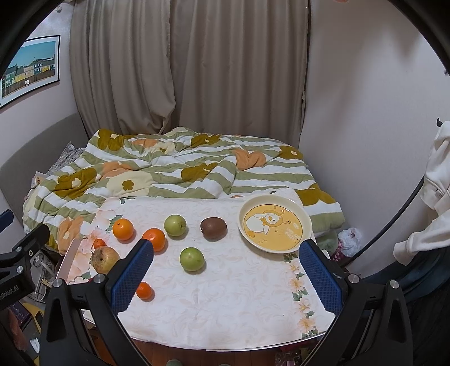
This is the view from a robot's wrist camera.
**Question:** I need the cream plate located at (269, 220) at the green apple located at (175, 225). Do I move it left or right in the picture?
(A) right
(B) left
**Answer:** (B) left

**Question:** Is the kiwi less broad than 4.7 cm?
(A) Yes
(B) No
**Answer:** (B) No

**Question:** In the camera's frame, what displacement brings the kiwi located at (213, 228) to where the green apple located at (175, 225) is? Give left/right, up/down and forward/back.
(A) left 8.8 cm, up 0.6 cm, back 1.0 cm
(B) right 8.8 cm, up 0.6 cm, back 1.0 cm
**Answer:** (A) left 8.8 cm, up 0.6 cm, back 1.0 cm

